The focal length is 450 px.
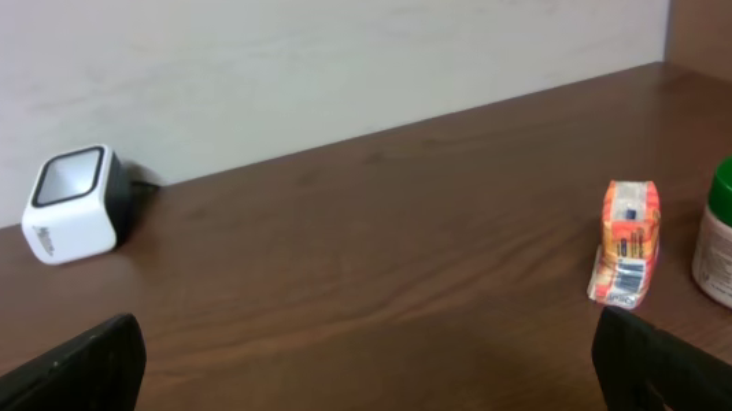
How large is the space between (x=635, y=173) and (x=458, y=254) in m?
0.204

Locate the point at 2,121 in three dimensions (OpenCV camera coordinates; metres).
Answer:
(-0.441, -0.102, 0.526)

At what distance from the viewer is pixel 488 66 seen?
0.611m

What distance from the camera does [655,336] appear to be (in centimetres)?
7.9

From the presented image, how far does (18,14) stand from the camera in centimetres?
47.6

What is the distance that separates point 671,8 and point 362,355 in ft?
2.149

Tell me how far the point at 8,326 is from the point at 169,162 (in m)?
0.258

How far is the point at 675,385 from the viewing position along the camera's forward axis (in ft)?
0.239

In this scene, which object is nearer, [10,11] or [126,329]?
[126,329]

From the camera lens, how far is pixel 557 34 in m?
0.607

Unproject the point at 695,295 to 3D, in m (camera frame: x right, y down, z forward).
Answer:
(0.221, 0.060, 0.300)

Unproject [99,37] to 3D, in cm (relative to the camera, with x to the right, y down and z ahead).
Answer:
(-30.9, -19.4, 50.2)

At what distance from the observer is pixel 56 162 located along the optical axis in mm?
511

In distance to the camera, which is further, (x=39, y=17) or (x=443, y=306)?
(x=39, y=17)

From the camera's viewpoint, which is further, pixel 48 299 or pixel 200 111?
pixel 200 111

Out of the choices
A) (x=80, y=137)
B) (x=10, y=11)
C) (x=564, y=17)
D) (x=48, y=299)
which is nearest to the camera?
(x=48, y=299)

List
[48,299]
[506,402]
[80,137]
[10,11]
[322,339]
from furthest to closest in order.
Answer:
[80,137], [10,11], [48,299], [322,339], [506,402]

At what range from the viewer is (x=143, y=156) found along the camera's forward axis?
0.580 m

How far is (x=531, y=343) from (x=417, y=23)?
16.73 inches

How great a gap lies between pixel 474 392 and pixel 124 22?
1.719 feet

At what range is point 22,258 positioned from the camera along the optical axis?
50.8cm

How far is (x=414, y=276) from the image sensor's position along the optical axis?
365 mm

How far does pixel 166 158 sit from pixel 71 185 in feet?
0.417
